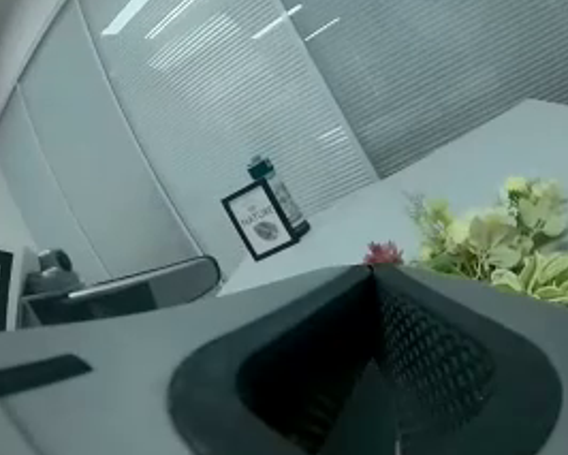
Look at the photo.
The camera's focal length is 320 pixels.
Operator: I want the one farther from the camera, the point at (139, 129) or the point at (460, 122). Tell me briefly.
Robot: the point at (139, 129)
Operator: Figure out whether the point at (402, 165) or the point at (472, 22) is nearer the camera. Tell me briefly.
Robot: Closer: the point at (472, 22)
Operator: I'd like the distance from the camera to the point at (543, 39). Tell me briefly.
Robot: Depth: 734 mm.
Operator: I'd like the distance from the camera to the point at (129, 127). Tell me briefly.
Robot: About 1738 mm from the camera.
